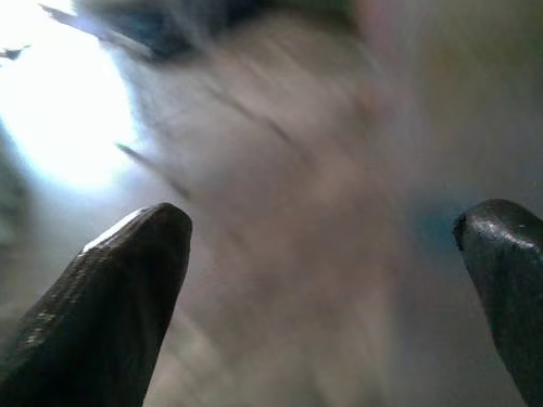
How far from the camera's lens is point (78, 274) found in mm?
71

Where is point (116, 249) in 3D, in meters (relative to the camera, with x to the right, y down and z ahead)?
(-0.027, 0.008, 0.077)

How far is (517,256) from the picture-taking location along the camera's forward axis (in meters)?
0.07

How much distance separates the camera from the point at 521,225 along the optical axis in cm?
7.9

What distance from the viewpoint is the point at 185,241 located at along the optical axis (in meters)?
0.10

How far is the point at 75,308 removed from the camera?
6.4cm

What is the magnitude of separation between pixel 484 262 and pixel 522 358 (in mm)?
20

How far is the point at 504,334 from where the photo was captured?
0.286ft

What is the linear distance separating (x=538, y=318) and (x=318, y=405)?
3.214 feet

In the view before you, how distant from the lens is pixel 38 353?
0.193ft

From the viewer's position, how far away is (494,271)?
0.272 feet

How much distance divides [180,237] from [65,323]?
0.04 metres

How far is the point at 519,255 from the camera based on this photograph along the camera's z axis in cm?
7.3

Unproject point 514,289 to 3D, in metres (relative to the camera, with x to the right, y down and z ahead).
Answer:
(0.043, 0.015, 0.076)

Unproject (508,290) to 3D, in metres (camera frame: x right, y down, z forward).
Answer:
(0.043, 0.016, 0.078)

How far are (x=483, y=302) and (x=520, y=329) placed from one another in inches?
0.53
